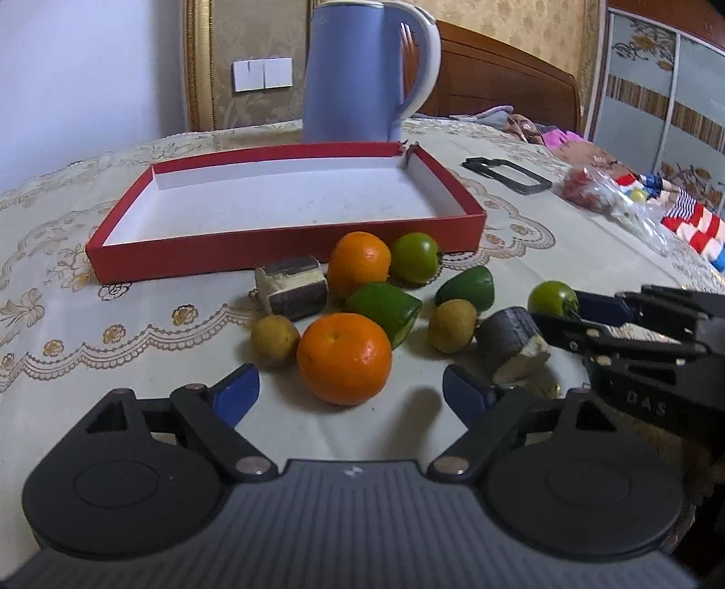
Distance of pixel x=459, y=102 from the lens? Depth: 1153 millimetres.
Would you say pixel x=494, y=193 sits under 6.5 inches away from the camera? No.
